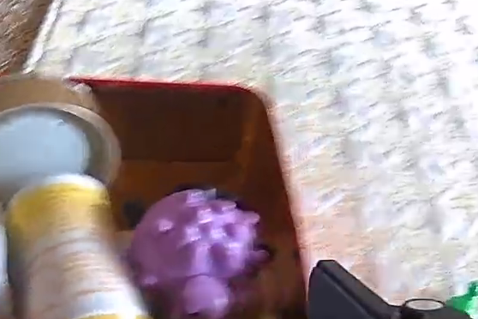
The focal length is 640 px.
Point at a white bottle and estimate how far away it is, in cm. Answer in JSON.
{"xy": [90, 303], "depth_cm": 21.9}
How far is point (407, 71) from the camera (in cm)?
43.4
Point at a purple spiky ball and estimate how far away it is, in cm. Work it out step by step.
Position in the image: (198, 252)
Opposite edges: (161, 304), (227, 199)
Apparent span = √((227 − 161)² + (304 − 199)²) = 124 px
True span ≈ 4.7 cm
Depth = focal length × true span ÷ apparent span = 640 × 4.7 ÷ 124 = 24.3 cm
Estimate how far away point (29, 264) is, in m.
0.237
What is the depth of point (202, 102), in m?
0.306
